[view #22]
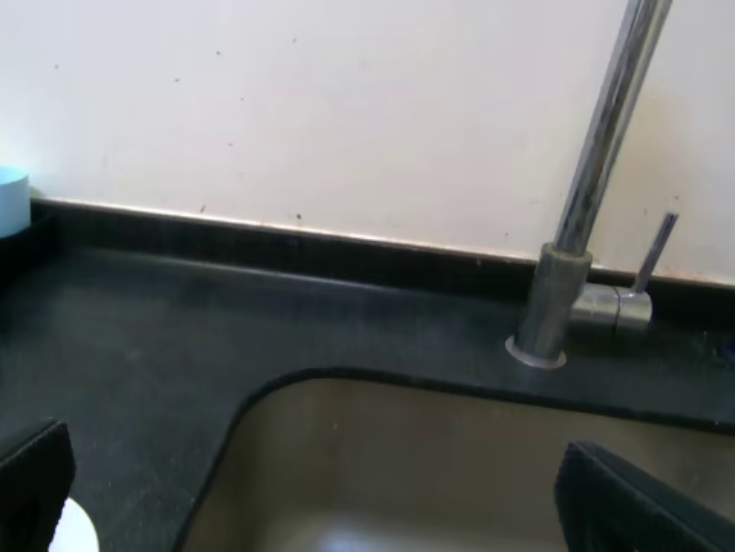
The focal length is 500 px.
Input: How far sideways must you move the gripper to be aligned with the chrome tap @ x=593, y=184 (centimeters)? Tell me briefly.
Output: Estimate: 18.5 centimetres right.
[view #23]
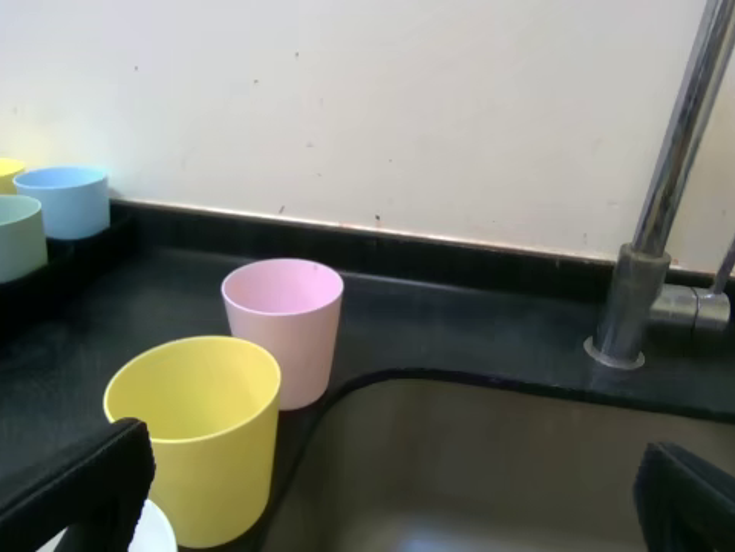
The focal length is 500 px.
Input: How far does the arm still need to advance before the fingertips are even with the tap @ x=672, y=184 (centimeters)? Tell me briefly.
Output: Still 26.5 centimetres.
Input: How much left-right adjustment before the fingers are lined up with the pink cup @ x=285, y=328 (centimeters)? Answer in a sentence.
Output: It's 6.7 centimetres left.
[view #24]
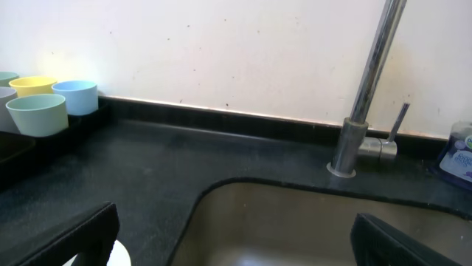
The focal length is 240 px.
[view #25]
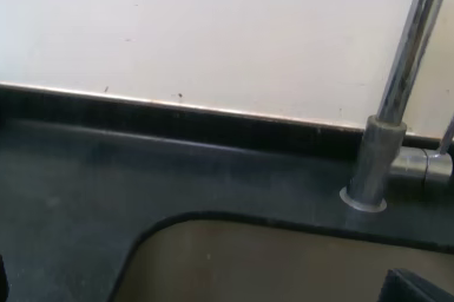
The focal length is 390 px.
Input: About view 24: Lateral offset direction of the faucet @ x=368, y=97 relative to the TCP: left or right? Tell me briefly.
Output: Easy: right.
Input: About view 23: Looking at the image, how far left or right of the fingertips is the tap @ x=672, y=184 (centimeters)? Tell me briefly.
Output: 18.5 centimetres right, more or less.
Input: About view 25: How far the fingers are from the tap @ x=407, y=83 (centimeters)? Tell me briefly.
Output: About 32.7 centimetres straight-line.
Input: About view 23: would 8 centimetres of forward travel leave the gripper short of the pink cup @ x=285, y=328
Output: yes
